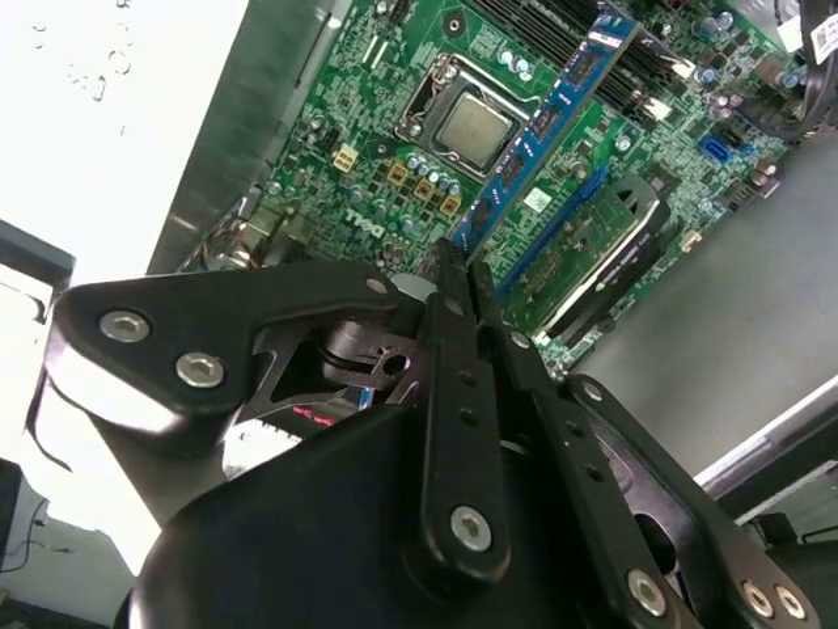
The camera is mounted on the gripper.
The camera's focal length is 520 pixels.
Edge to edge, the processor spans 35mm.
Relative to the camera, the processor sits at a depth of 286mm.
